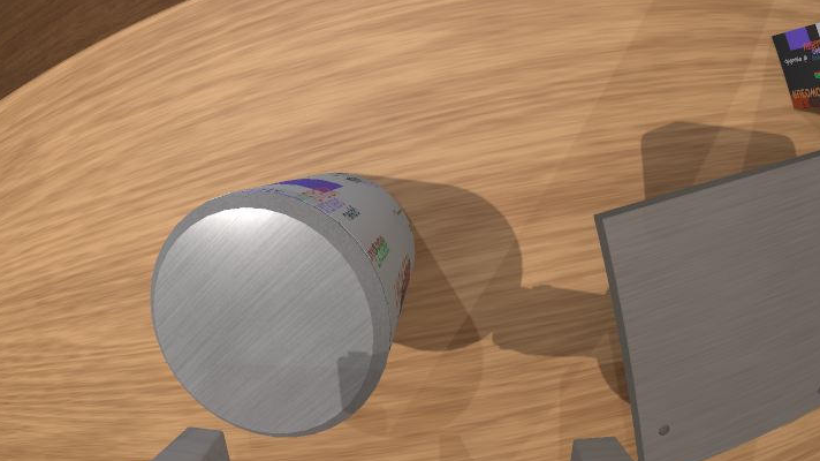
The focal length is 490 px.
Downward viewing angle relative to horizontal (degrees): 80°
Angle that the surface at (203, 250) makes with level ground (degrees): 0°
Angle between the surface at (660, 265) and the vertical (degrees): 90°
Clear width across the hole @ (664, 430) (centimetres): 0.7 centimetres
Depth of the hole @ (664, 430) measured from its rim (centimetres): 0.4 centimetres
